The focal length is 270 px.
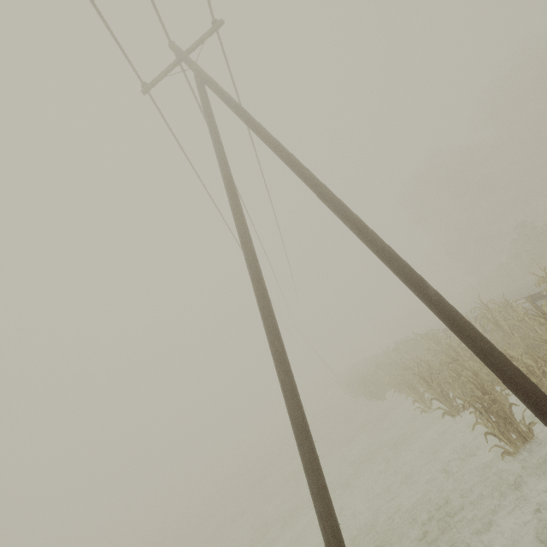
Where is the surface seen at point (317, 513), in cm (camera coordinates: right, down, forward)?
(61, 334, 380)

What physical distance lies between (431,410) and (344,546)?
8842 millimetres

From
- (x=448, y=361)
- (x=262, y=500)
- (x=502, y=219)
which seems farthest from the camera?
(x=502, y=219)

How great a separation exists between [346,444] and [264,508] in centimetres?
583

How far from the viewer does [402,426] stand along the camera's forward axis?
12094mm

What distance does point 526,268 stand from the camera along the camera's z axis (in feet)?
73.0

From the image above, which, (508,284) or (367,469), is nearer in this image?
(367,469)

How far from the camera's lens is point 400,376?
1697 centimetres

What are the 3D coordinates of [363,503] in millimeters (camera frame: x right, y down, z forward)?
(2826, 7218, 8570)

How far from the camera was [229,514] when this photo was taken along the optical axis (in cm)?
1997

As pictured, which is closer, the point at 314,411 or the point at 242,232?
the point at 242,232

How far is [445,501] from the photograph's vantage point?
6.25 m

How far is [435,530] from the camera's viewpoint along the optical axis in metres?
5.71

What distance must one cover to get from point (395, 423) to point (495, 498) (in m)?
8.36

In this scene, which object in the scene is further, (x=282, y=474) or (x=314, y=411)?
(x=314, y=411)

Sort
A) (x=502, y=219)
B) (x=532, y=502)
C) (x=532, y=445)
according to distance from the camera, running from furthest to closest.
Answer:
(x=502, y=219)
(x=532, y=445)
(x=532, y=502)

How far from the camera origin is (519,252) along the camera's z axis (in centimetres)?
2234

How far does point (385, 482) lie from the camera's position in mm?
8859

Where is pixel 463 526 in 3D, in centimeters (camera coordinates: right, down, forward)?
(370, 493, 532)

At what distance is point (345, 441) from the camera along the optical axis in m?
16.3
